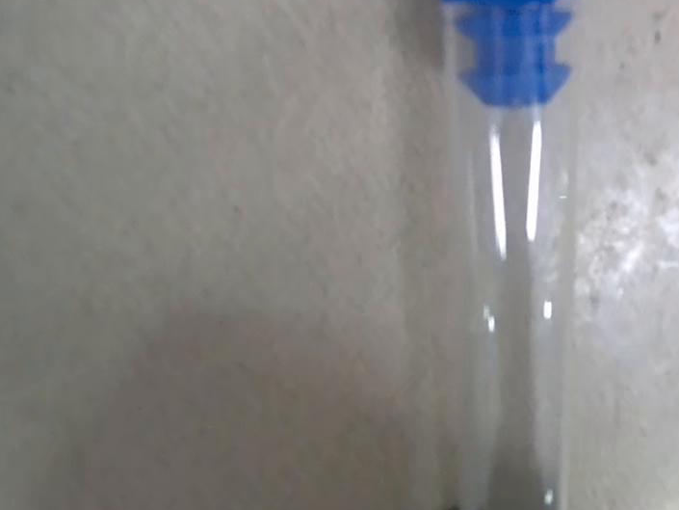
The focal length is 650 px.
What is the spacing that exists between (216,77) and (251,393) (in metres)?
0.04

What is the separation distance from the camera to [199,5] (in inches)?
3.04

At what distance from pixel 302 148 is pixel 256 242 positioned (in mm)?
13

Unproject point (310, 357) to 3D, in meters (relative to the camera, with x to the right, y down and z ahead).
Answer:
(-0.003, 0.012, 0.091)

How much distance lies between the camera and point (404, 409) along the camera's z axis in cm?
9.3

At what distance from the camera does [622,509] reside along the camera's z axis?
0.10m

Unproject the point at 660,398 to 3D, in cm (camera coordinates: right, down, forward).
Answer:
(4.7, 2.0, 9.0)

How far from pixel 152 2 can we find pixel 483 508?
2.95 inches

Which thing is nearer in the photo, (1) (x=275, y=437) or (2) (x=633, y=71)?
(2) (x=633, y=71)

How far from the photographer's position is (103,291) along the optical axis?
90 millimetres

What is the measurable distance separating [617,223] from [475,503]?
0.04 m

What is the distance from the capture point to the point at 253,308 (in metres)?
0.09

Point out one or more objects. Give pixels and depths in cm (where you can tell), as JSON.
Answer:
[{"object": "tan floor", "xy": [30, 35], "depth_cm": 8.0}, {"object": "blue-capped tube", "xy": [516, 255]}]

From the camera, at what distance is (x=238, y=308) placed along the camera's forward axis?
3.51 inches

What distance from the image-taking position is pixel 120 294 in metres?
0.09

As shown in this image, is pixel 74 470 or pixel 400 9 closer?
pixel 400 9

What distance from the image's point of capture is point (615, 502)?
0.10 meters
